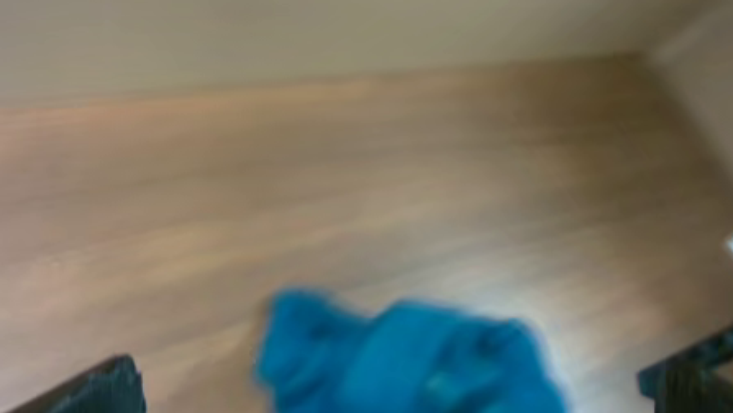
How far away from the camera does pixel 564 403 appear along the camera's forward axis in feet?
1.512

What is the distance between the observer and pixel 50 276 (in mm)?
410

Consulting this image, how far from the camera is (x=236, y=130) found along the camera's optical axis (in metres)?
0.521

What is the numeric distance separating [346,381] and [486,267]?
0.687 feet

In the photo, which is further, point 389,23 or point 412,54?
point 412,54

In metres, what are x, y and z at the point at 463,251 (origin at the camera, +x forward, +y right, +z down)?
(0.543, 0.100, 0.046)

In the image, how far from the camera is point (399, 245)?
52.2 centimetres

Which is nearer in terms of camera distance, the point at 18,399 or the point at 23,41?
the point at 18,399

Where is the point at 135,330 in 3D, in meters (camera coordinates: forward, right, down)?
(0.412, -0.172, 0.092)

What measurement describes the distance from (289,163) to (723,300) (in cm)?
56.5

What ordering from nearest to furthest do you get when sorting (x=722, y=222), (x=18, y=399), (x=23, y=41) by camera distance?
(x=18, y=399) → (x=23, y=41) → (x=722, y=222)

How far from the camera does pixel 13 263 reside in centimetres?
40.6

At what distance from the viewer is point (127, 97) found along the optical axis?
0.496 meters

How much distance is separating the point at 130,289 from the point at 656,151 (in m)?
0.694

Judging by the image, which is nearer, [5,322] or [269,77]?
[5,322]

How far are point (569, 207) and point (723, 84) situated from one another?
1.312ft

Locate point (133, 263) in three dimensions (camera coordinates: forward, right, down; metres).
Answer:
(0.434, -0.183, 0.044)

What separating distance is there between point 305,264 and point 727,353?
0.324 metres

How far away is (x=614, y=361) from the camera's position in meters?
0.542

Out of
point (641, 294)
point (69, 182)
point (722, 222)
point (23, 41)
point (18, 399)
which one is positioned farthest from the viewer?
point (722, 222)

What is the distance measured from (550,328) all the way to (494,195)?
15.5 centimetres

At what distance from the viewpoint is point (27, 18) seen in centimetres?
38.1

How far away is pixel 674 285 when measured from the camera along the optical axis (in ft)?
2.047
